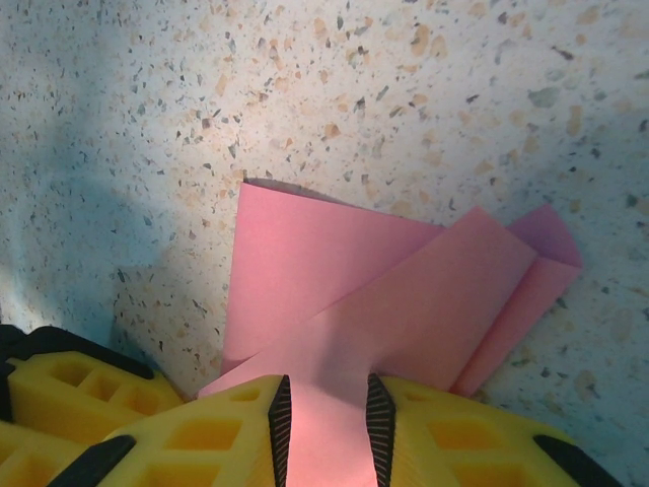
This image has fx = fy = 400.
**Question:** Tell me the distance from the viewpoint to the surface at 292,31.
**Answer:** 9.2 cm

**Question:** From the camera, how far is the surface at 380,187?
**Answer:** 8.7 cm

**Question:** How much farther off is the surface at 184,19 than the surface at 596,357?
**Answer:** 3.9 cm

